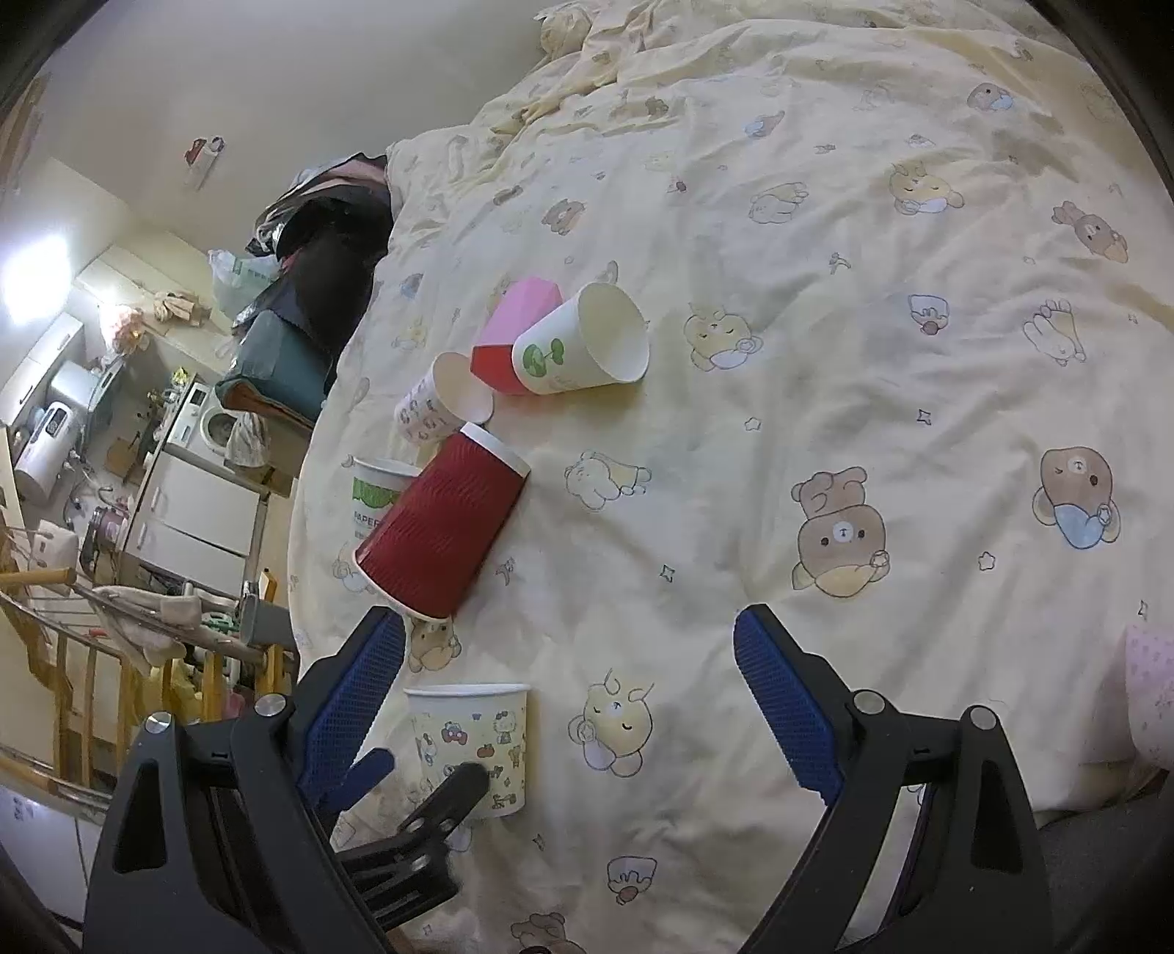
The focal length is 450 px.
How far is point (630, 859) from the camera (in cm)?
17.0
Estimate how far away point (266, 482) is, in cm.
104.8
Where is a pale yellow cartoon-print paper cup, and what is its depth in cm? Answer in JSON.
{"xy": [458, 723], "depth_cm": 19.6}
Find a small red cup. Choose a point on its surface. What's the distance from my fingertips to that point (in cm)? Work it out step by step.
Where the fingertips would meet: pixel (572, 613), depth ≈ 12.9 cm
Small red cup: pixel (425, 551), depth ≈ 28.9 cm
Ahead = object depth − fingertip depth = 28.9 − 12.9 = 16.0 cm
Right of the fingertips ≈ -9.6 cm
Down from the fingertips ≈ 0.5 cm
Distance = √(ahead² + right² + down²) = √(16.0² + (-9.6)² + 0.5²) = 18.7 cm
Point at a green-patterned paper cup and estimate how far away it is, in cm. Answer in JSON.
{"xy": [376, 485], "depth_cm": 34.7}
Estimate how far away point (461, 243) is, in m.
0.591
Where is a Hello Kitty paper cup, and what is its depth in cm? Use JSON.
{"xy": [450, 395], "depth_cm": 35.9}
